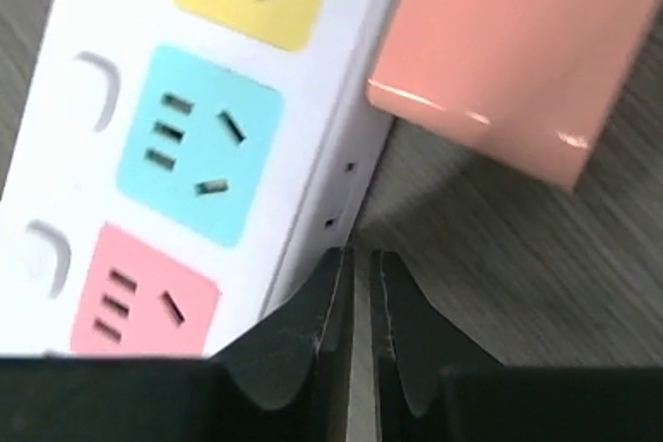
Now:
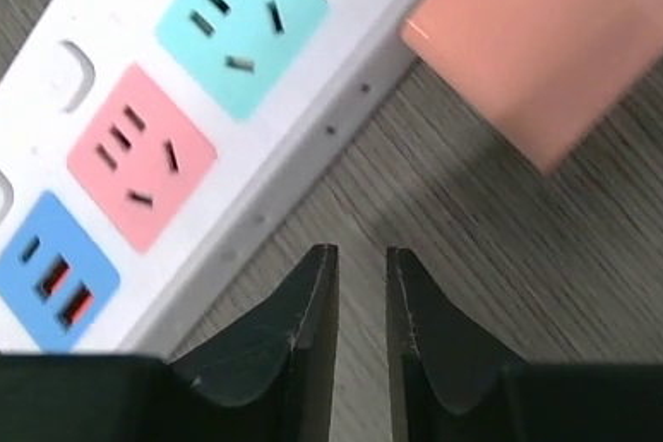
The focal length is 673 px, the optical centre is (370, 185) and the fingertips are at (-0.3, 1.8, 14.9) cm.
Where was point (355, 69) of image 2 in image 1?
[332, 152]
